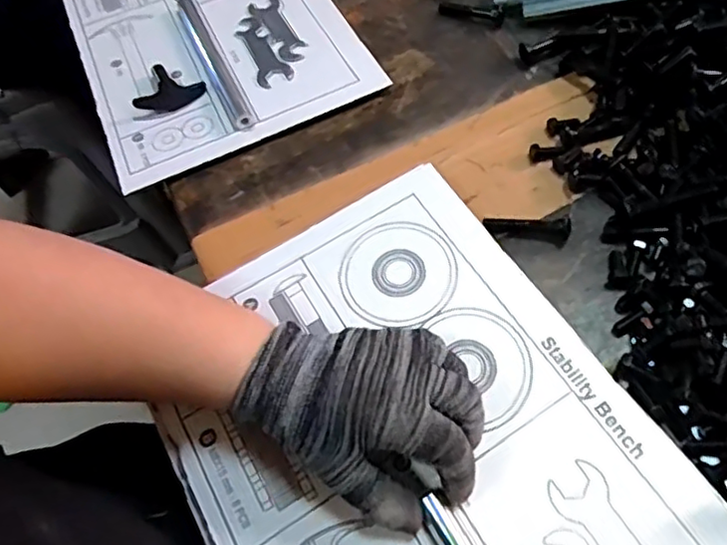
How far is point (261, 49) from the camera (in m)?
0.55
